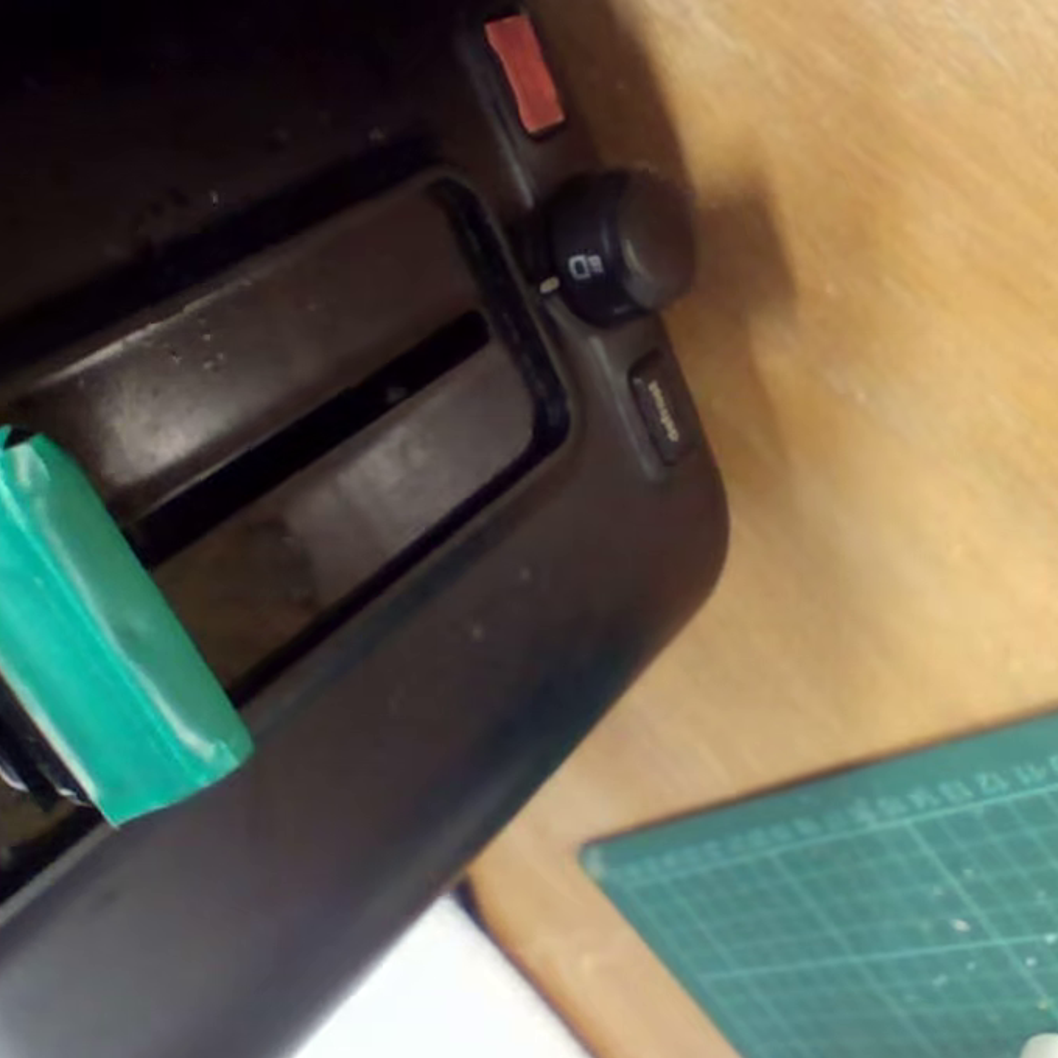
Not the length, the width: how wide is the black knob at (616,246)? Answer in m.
~0.038 metres.

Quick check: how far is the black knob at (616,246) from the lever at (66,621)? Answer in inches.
~6.2 inches.

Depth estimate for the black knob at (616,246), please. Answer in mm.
~273 millimetres.

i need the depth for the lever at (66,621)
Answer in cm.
~16.6 centimetres.

